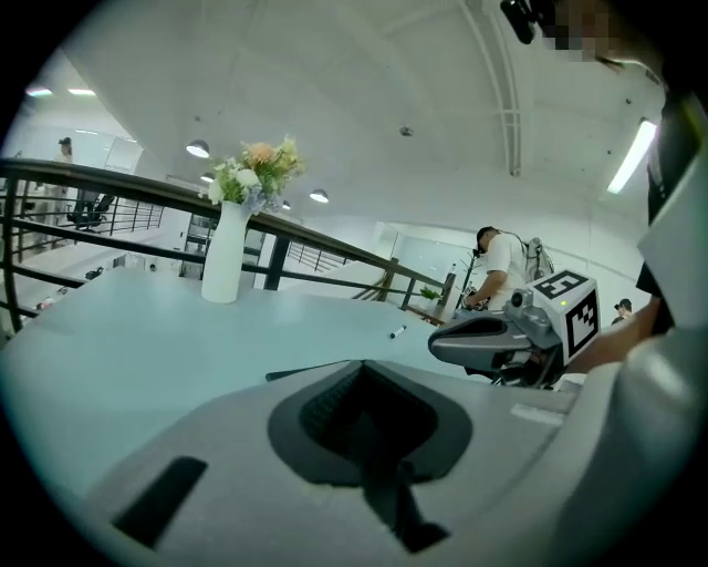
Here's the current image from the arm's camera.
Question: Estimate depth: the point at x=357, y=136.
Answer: 292.9 centimeters.

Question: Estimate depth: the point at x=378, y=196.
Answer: 407.0 centimeters.

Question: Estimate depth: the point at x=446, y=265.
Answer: 438.9 centimeters.

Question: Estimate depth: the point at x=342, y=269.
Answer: 301.7 centimeters.

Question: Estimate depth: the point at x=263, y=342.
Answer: 27.5 centimeters.

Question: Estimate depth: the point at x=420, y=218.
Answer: 342.7 centimeters.

